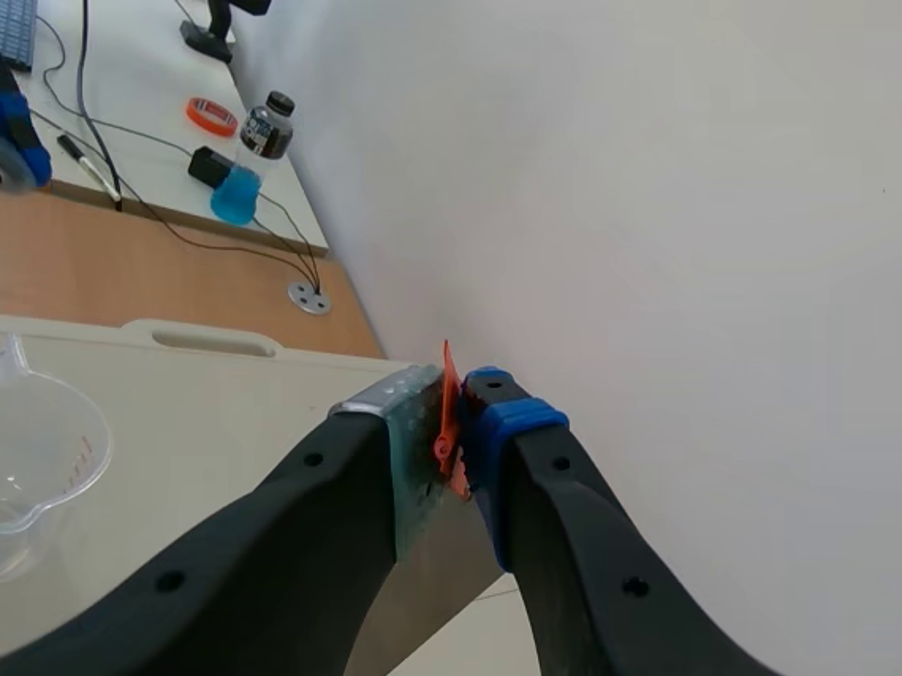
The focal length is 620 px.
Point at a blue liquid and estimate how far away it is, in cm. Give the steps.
Location: (233, 201)
Endpoints: (225, 220), (250, 171)
Span in pixels = √((250 − 225)² + (220 − 171)²) = 55 px
Real span ≈ 9.1 cm
Depth = focal length × real span ÷ span in pixels = 620 × 9.1 ÷ 55 = 102.6 cm
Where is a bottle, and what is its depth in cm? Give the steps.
Location: (265, 135)
Endpoints: (224, 219), (285, 95)
Span in pixels = √((285 − 224)² + (219 − 95)²) = 138 px
Real span ≈ 22.5 cm
Depth = focal length × real span ÷ span in pixels = 620 × 22.5 ÷ 138 = 101.1 cm
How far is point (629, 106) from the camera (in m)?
0.740
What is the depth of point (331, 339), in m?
0.968
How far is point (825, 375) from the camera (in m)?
0.575
